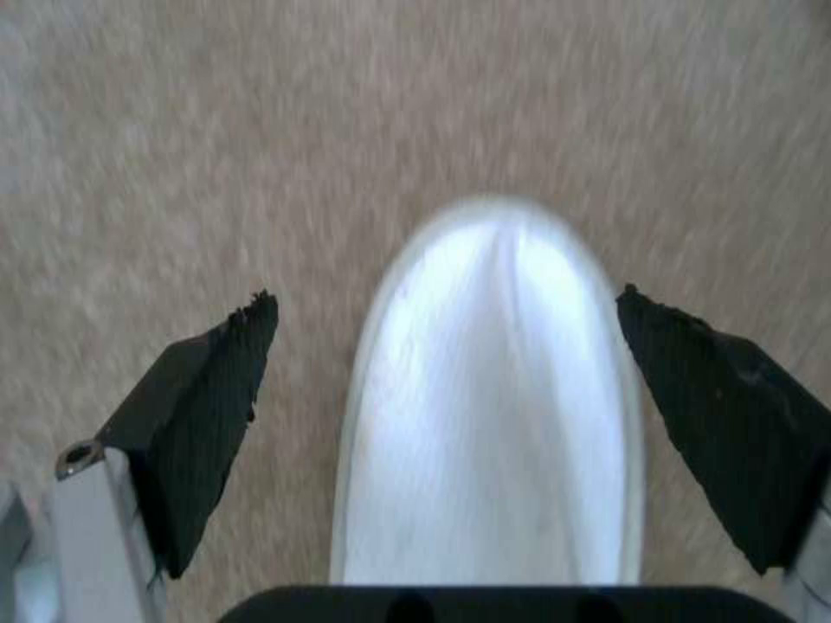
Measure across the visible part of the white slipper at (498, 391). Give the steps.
True size ≈ 11.4 cm
Edges: (351, 391), (638, 391)
Size in the image = 638 − 351 = 287 px
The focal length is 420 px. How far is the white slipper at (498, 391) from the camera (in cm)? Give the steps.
Distance = focal length × true size / size in the image = 420 × 11.4 / 287 = 16.7 cm
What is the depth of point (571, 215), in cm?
18.0
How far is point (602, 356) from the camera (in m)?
0.163
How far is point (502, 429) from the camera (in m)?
0.164
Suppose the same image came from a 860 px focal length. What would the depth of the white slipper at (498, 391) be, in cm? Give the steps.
Distance = focal length × true size / size in the image = 860 × 11.4 / 287 = 34.2 cm
